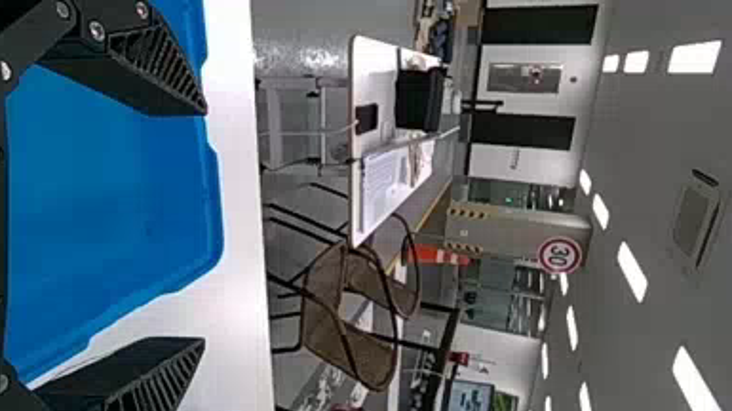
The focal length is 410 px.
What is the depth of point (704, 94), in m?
3.834
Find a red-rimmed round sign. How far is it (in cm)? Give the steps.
Location: (559, 252)
Edges: (539, 255), (580, 255)
Apparent size = 580 - 539 = 41 px
Physical size ~ 44.2 cm
Depth = focal length * physical size / apparent size = 410 * 44.2 / 41 = 442.0 cm
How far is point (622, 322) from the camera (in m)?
5.107
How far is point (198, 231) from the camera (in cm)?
42.4
